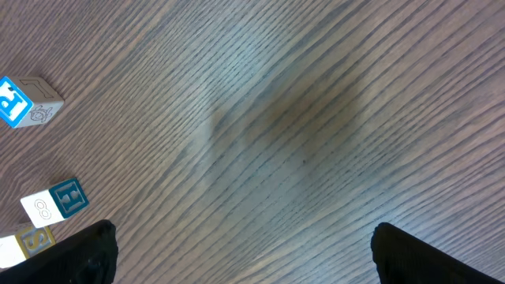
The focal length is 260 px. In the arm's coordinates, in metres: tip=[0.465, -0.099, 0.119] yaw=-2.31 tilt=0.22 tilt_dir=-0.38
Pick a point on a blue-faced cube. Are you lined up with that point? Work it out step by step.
Blue-faced cube: pixel (30, 101)
Going straight down, the gripper lands at: (262, 150)
Offset right in the image ≈ -0.186 m
Offset up in the image ≈ 0.040 m
Image right, in the arm's axes = (cos(yaw), sin(yaw)) = (cos(-2.31), sin(-2.31)) = (-0.674, -0.739)
Image up, in the arm's axes = (-sin(yaw), cos(yaw)) = (0.739, -0.674)
Move = offset right * image right + offset up * image up = -0.186 * (-0.674, -0.739) + 0.040 * (0.739, -0.674) = (0.155, 0.110) m
Goal = tip + move = (0.465, -0.099) + (0.155, 0.110) = (0.620, 0.011) m
Length of the move = sqrt(0.155^2 + 0.110^2) = 0.190 m
Lined up (within 0.02 m)? 0.190 >= 0.02, so no
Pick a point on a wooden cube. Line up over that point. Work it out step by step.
Wooden cube: pixel (25, 240)
Going straight down, the gripper lands at: (262, 150)
Offset right in the image ≈ -0.221 m
Offset up in the image ≈ -0.090 m
Image right, in the arm's axes = (cos(yaw), sin(yaw)) = (cos(-2.31), sin(-2.31)) = (-0.674, -0.739)
Image up, in the arm's axes = (-sin(yaw), cos(yaw)) = (0.739, -0.674)
Move = offset right * image right + offset up * image up = -0.221 * (-0.674, -0.739) + (-0.090) * (0.739, -0.674) = (0.082, 0.224) m
Goal = tip + move = (0.465, -0.099) + (0.082, 0.224) = (0.547, 0.125) m
Length of the move = sqrt(0.082^2 + 0.224^2) = 0.239 m
Lined up already (within 0.02 m)? 0.239 >= 0.02, so no
